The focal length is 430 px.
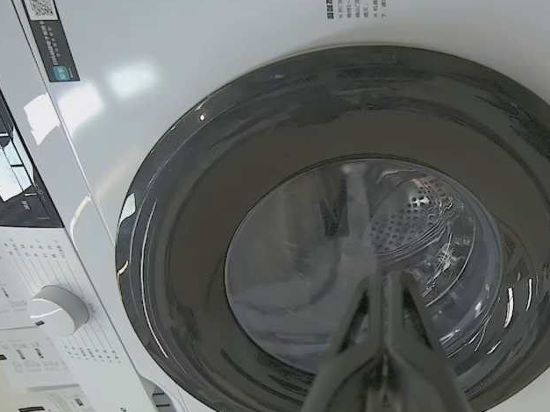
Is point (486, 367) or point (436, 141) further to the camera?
point (486, 367)

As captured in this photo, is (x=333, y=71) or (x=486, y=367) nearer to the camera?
(x=333, y=71)

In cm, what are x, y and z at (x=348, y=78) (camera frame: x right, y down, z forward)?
(5.4, -9.5, 31.6)

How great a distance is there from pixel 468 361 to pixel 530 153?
287mm

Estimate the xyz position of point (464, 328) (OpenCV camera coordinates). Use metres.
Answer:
(0.226, 0.150, 0.481)

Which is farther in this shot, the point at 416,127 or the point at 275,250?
the point at 275,250

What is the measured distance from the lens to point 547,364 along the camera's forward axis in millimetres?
448

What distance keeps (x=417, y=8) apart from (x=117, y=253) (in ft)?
1.105

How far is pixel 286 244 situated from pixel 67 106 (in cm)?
23.5

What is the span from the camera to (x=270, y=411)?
53.9cm

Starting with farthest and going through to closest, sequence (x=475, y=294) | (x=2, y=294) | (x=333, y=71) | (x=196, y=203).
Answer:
(x=2, y=294)
(x=475, y=294)
(x=196, y=203)
(x=333, y=71)

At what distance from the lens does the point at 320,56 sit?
1.029ft

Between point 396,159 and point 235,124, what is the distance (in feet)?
0.434

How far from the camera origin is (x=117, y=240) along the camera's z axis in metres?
0.421

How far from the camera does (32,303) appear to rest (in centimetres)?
52.4

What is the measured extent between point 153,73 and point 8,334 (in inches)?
18.76

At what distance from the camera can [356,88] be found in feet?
1.043

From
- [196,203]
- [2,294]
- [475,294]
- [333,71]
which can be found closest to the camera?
[333,71]

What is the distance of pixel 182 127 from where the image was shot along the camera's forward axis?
35.1 cm

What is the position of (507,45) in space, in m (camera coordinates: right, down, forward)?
(0.186, -0.133, 0.316)

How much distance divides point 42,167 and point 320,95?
0.276m

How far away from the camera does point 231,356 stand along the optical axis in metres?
0.510

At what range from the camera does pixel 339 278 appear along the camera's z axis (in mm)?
508
